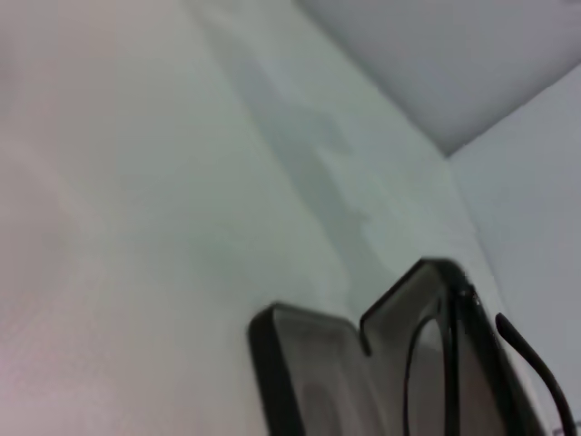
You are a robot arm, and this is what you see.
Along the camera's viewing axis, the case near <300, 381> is 23.7 centimetres out.
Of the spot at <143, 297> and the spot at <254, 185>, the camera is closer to the spot at <143, 297>.
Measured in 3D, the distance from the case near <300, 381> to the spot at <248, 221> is 9.1 centimetres.
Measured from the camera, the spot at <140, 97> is 27.8 centimetres away.
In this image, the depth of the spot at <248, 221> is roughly 28.9 centimetres.
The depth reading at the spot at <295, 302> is 28.1 centimetres.
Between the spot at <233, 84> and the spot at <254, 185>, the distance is 9.5 centimetres.
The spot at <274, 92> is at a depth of 42.2 centimetres.
